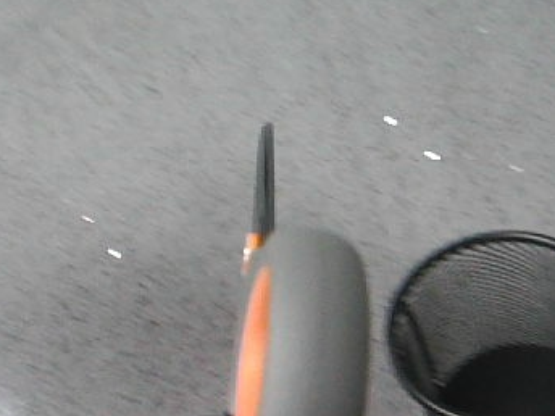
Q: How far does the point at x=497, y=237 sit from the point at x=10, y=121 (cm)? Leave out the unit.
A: 48.0
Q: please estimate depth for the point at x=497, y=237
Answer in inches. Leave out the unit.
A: 13.1
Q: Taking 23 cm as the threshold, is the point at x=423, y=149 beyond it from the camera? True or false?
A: True.
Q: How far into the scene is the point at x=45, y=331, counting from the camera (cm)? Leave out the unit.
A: 51.4
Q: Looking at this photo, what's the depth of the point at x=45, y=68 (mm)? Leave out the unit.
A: 716
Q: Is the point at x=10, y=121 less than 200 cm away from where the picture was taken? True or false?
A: True.
